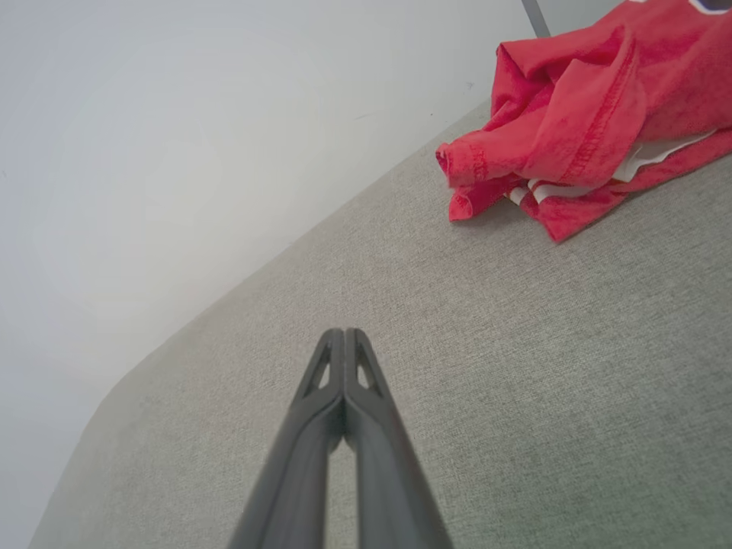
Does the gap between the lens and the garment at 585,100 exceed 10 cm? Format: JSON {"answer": true}
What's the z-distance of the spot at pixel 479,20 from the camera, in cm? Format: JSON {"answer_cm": 53.4}
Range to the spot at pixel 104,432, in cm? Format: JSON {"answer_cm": 48.3}
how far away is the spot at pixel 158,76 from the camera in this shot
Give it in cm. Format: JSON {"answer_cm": 53.0}
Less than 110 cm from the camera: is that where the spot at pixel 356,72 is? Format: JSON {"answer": true}
